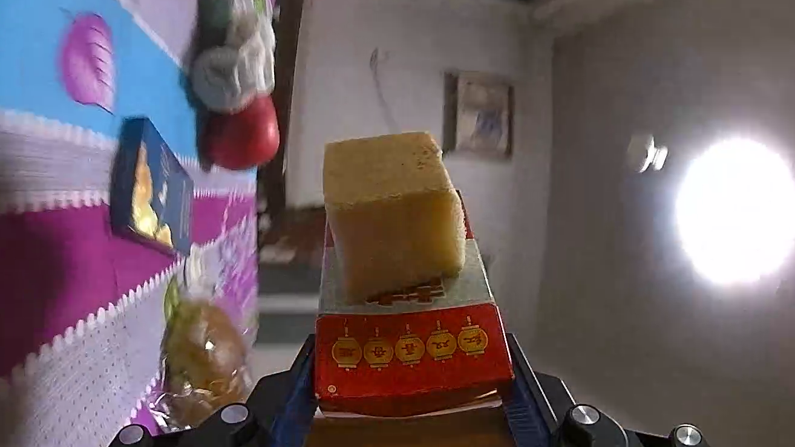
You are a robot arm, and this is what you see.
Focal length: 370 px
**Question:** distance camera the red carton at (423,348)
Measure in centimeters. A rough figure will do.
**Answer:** Somewhere near 10 cm.

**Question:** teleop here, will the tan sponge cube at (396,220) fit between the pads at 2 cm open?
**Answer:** no

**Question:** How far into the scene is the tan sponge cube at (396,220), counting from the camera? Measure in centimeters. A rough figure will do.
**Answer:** Somewhere near 10 cm.

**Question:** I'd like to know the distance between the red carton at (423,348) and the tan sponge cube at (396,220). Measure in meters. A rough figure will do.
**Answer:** Looks like 0.04 m.

